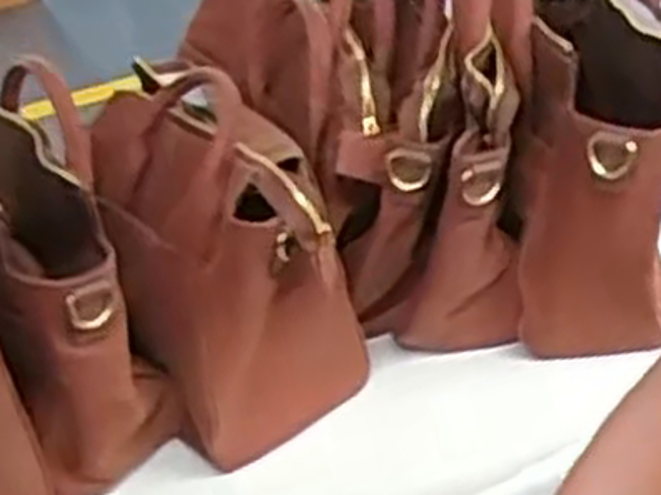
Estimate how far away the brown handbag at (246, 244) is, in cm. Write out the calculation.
Edges: (139, 64), (262, 458)
Actual span ≈ 27.3 cm
Apparent span = √((262 - 139)² + (458 - 64)²) = 413 px
Focal length ≈ 1260 px
Depth = focal length · actual span / apparent span = 1260 · 27.3 / 413 = 83.3 cm
